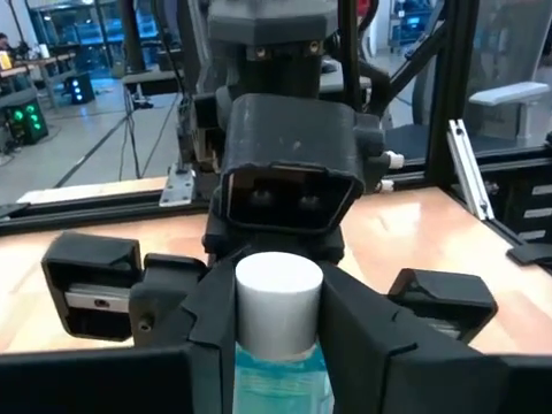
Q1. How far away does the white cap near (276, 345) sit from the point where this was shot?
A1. 9.3 cm

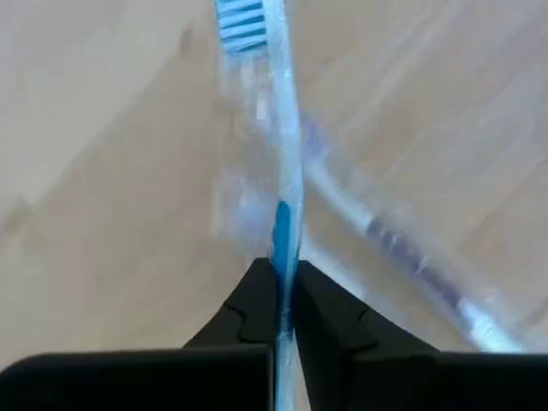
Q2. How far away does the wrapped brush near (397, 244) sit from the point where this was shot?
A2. 15.9 cm

